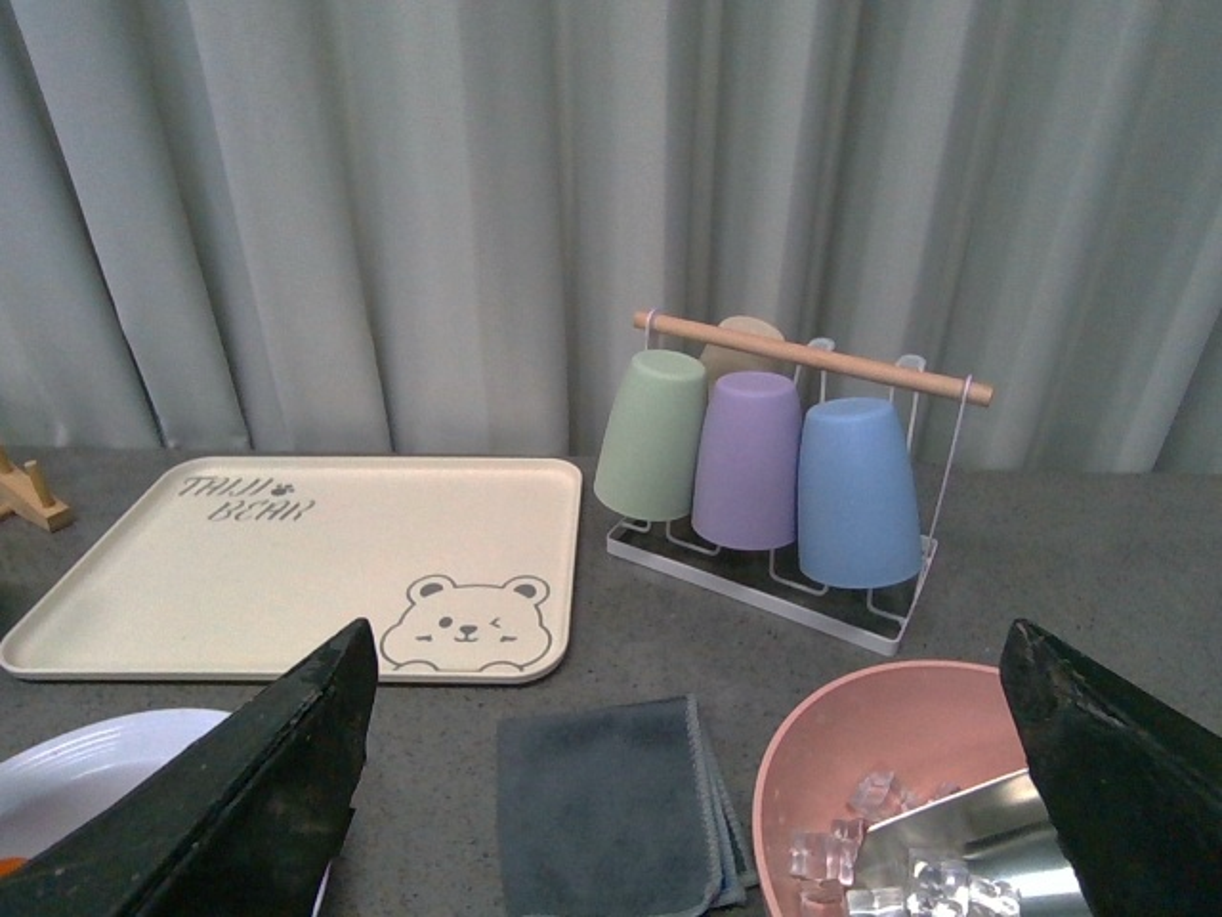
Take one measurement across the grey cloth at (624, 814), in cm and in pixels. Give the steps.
Actual size ≈ 12.2 cm
Edge pixels: (499, 830), (728, 801)
Size in the image = sqrt((728 - 499)^2 + (830 - 801)^2) = 231 px
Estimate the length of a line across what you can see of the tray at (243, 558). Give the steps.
Actual size ≈ 38.4 cm
Edge pixels: (76, 567), (572, 571)
Size in the image = sqrt((572 - 76)^2 + (571 - 567)^2) = 496 px
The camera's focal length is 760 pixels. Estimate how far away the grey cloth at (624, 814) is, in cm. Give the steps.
Distance = focal length * actual size / size in the image = 760 * 12.2 / 231 = 40.1 cm
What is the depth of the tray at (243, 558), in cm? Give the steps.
Distance = focal length * actual size / size in the image = 760 * 38.4 / 496 = 58.8 cm
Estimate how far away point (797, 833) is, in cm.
35.0
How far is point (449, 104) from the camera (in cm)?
57.4
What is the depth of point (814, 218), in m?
0.656
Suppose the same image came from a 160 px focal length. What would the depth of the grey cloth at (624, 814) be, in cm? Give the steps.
Distance = focal length * actual size / size in the image = 160 * 12.2 / 231 = 8.5 cm
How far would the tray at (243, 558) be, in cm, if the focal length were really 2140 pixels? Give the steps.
Distance = focal length * actual size / size in the image = 2140 * 38.4 / 496 = 165.7 cm
